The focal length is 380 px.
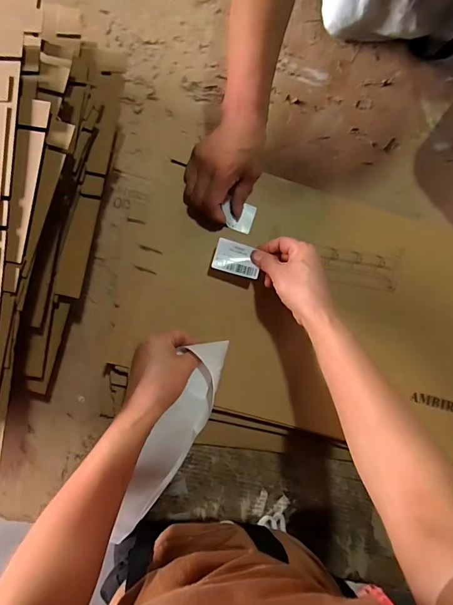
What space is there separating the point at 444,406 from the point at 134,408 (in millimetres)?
426

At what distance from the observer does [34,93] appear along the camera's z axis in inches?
13.74

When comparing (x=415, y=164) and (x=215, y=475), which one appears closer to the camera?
(x=215, y=475)

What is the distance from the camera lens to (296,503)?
0.569 metres

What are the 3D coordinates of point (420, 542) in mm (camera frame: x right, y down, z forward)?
(155, 192, 302)

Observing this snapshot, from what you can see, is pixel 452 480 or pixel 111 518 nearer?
pixel 452 480

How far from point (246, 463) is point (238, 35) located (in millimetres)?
563

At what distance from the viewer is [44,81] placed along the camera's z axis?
0.351 metres

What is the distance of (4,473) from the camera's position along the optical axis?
511 mm

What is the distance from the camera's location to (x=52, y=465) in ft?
1.794

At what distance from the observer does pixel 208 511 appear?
54.8 centimetres

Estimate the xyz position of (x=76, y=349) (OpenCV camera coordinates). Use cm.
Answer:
(-21.5, 6.8, 54.0)

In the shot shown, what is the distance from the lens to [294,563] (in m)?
0.403

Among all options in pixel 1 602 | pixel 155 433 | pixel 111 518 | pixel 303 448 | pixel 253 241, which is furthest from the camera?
pixel 303 448

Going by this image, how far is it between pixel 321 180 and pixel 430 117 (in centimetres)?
20.8

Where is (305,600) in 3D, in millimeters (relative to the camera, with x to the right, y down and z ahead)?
(52, 195, 247)

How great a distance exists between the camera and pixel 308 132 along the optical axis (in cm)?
59.6

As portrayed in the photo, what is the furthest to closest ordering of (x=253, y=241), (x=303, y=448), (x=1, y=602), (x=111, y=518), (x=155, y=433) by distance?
1. (x=303, y=448)
2. (x=253, y=241)
3. (x=155, y=433)
4. (x=111, y=518)
5. (x=1, y=602)

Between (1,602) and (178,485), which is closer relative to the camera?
(1,602)

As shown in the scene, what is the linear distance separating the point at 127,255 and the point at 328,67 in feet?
1.455

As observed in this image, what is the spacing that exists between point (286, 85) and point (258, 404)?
1.621ft

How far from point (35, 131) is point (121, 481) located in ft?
1.123

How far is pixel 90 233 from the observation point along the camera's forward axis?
0.445 meters
